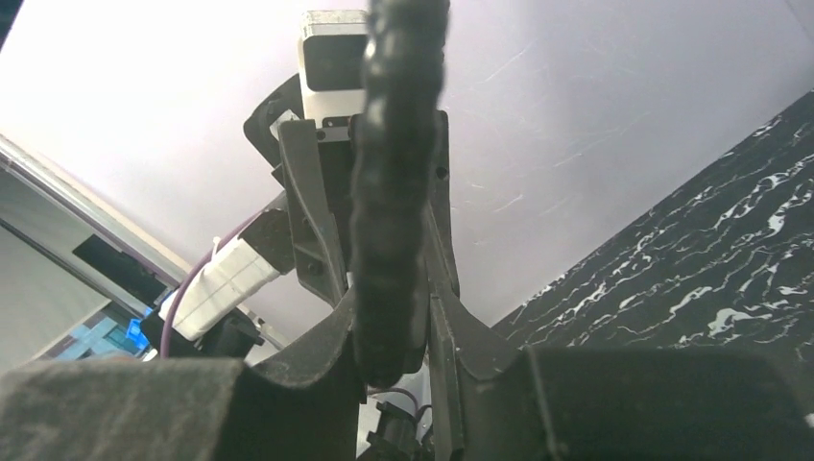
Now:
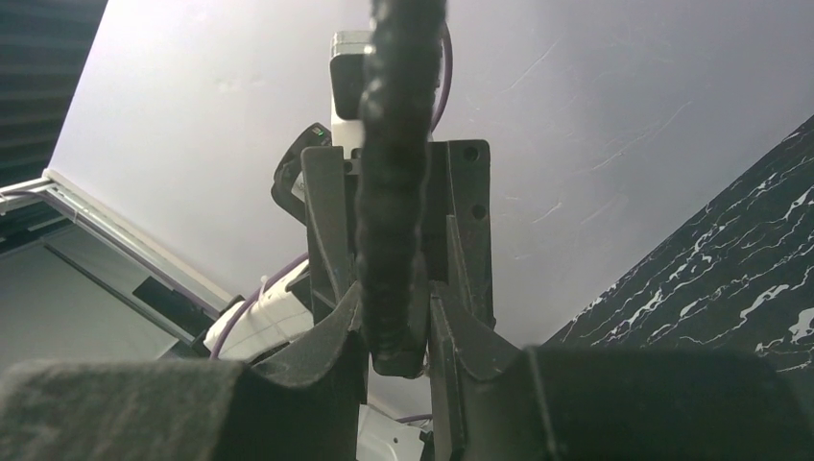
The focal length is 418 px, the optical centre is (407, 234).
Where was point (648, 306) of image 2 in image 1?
[592, 297]
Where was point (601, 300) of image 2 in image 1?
[550, 288]
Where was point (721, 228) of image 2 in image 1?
[661, 231]
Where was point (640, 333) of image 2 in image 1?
[583, 321]
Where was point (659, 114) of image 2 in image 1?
[619, 121]
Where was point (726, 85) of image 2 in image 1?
[679, 101]
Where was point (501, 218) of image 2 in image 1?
[465, 204]
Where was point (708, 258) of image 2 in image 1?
[648, 258]
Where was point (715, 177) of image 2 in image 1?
[660, 183]
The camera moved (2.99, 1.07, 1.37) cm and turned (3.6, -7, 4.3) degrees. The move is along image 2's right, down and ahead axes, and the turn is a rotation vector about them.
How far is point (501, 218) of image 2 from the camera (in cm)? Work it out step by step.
Match in image 1: (465, 204)
Lens distortion: small
Corrected for the turn = (465, 204) rotated by (-3.6, 7, -4.3) degrees = (516, 224)
Parallax in x = 516 - 501 = 15 px
Pixels from centre = 516 - 407 = 109 px
Depth = (focal length * move right - pixels from centre * move ahead) / parallax = (418 * 2.99 - 109 * 1.37) / 15 = (1249.82 - 149.33) / 15 = 1100.49 / 15 = 73.4 cm
